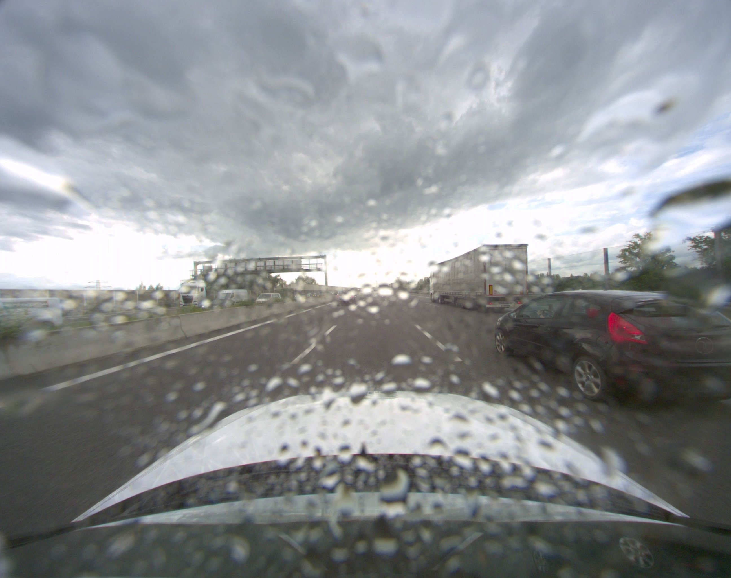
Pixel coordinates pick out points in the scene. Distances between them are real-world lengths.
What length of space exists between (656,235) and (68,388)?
46.7 metres

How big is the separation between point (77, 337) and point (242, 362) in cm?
382

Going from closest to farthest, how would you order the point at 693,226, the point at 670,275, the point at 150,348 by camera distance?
the point at 150,348, the point at 693,226, the point at 670,275

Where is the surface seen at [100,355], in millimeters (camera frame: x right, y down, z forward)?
(-6424, 1595, 6497)

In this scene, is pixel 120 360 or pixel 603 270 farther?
pixel 603 270

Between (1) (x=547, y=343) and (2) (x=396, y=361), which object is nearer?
(1) (x=547, y=343)

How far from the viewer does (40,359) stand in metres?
5.40

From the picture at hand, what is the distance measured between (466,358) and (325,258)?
4758 centimetres

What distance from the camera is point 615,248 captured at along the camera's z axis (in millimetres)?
17964

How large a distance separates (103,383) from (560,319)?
7.66 metres

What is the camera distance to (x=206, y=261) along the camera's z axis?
52.2 m

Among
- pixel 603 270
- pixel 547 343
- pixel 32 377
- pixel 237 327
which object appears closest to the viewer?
pixel 547 343

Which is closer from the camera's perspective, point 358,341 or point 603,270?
point 358,341

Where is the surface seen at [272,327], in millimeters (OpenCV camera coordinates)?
(-4319, 1719, 11986)

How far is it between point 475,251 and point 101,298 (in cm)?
4591

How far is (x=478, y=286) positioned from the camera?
17.0 meters

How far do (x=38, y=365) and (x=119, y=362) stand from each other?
3.83 ft

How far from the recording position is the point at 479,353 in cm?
637

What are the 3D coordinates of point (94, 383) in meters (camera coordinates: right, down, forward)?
(-4.84, 1.66, 4.80)

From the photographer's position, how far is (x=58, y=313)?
14.8m

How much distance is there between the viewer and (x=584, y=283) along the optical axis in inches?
815

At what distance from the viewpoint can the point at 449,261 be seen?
77.4 feet

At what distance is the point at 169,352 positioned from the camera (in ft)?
23.3
